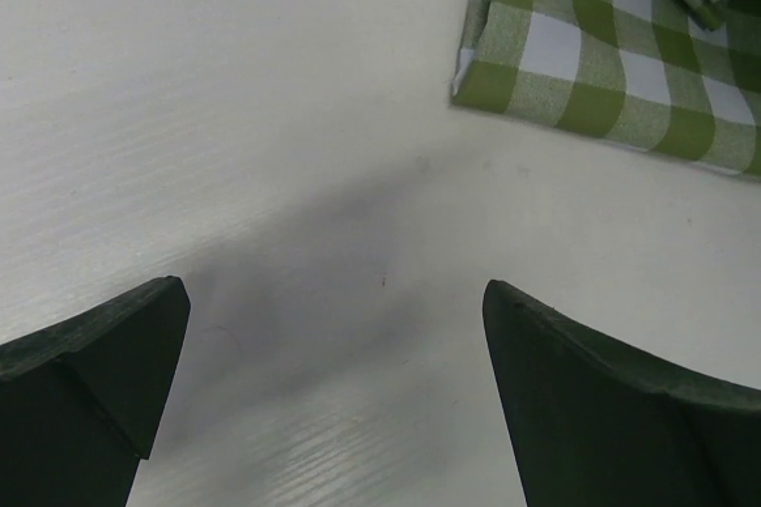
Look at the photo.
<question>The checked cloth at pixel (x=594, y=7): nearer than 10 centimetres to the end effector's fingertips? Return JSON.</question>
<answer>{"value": false}</answer>
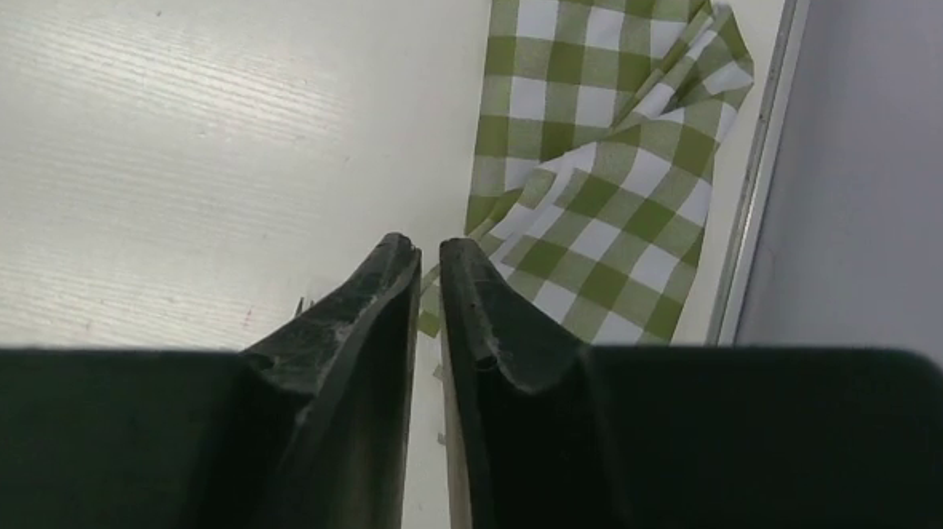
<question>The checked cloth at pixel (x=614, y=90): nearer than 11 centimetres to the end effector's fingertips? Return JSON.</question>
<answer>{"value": false}</answer>
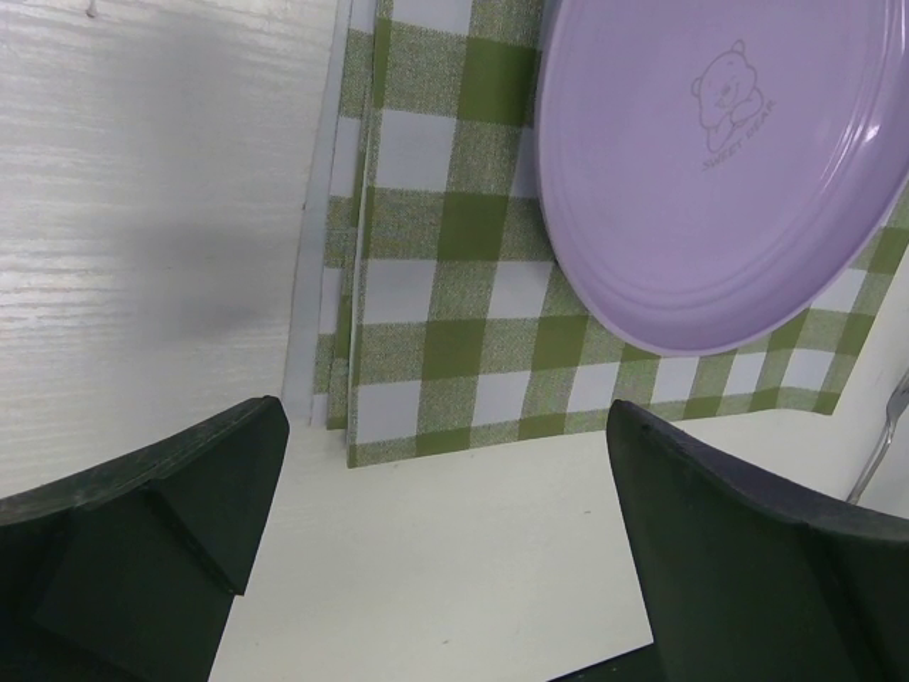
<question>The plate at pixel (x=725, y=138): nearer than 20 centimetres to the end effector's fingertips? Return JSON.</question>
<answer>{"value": true}</answer>
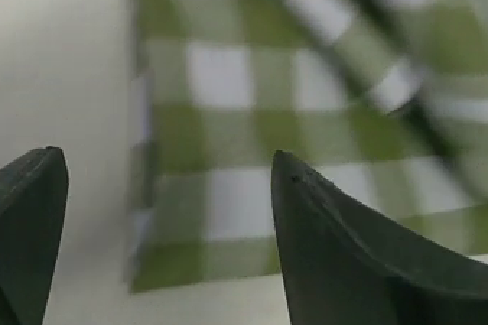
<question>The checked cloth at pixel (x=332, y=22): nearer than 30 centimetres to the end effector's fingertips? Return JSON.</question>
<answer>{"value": true}</answer>
